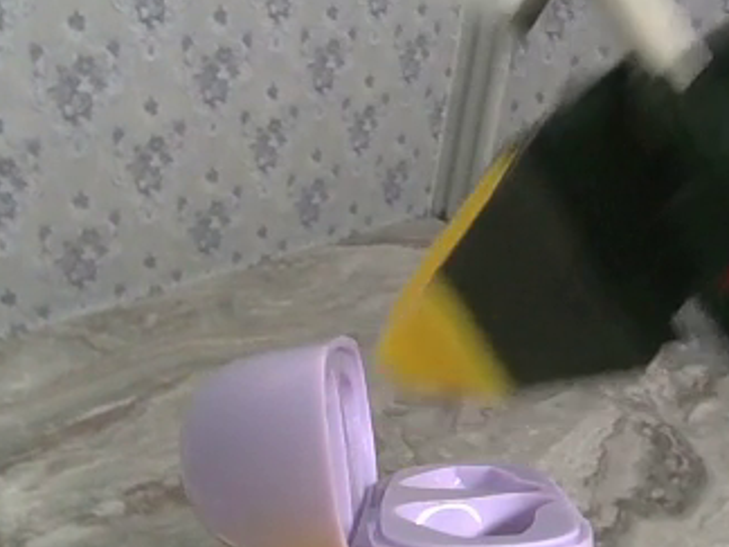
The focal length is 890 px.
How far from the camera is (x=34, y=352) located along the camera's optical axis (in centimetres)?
64.1

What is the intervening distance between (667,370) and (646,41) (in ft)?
1.89

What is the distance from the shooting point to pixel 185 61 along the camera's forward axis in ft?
2.28

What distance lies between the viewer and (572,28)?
33.57 inches

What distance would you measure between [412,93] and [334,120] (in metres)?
0.10

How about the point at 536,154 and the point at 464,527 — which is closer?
the point at 464,527

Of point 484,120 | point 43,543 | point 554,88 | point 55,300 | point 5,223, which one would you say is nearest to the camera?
point 43,543

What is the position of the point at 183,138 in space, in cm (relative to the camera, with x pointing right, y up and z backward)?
(-14.0, 10.5, -72.3)

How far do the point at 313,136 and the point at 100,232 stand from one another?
0.711 ft

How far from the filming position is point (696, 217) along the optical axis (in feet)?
0.58

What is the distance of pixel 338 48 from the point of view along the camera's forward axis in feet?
2.63

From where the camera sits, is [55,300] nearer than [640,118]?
No

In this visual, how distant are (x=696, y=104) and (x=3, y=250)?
0.57 metres

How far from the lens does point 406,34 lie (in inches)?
33.58

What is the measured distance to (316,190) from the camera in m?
0.85

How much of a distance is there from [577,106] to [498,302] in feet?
0.16

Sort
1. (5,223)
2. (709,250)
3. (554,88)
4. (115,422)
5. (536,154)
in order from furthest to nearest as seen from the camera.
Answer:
(554,88) > (5,223) > (115,422) > (536,154) > (709,250)

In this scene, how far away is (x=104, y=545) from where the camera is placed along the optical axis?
484 millimetres

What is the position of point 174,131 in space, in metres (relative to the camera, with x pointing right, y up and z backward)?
(-0.145, 0.109, -0.714)

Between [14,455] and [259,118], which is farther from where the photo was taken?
[259,118]

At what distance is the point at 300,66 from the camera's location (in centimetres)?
77.7

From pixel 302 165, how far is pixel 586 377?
0.64m

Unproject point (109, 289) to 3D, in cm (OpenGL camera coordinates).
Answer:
(-20.0, -1.3, -72.8)
